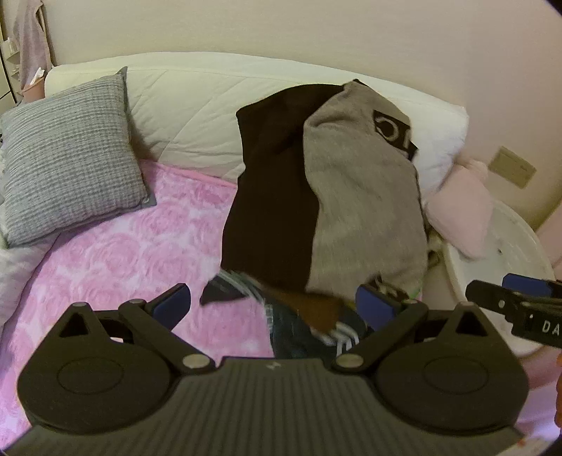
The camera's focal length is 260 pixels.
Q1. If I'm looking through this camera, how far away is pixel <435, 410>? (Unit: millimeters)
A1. 37 mm

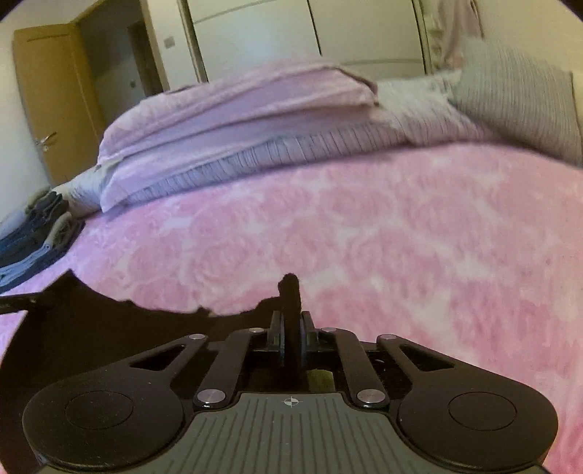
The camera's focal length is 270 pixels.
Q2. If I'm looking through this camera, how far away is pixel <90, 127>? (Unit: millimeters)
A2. 1776 mm

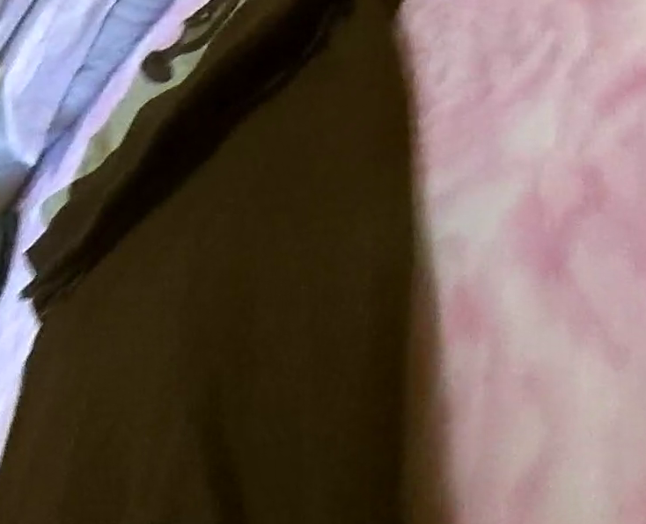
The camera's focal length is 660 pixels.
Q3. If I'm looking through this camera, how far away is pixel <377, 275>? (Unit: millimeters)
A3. 168 mm

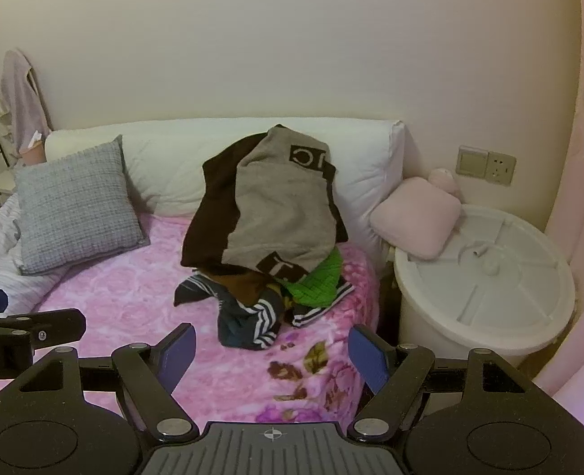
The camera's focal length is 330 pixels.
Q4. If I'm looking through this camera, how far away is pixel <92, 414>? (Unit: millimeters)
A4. 54 mm

